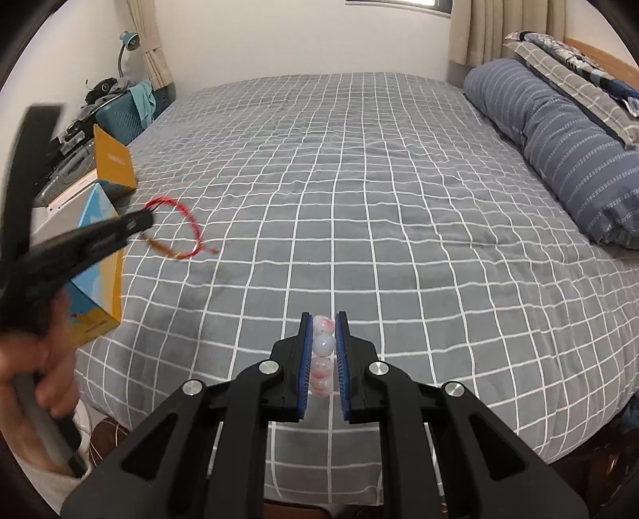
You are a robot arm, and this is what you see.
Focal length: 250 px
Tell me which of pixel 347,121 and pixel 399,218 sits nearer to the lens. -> Pixel 399,218.
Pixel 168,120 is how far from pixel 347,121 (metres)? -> 0.866 meters.
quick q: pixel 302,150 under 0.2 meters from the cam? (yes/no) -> No.
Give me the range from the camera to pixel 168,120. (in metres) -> 0.839 meters.
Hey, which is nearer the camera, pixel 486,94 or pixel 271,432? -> Pixel 271,432.
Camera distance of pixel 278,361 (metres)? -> 0.079 meters.
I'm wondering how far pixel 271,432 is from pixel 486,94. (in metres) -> 1.055 meters.
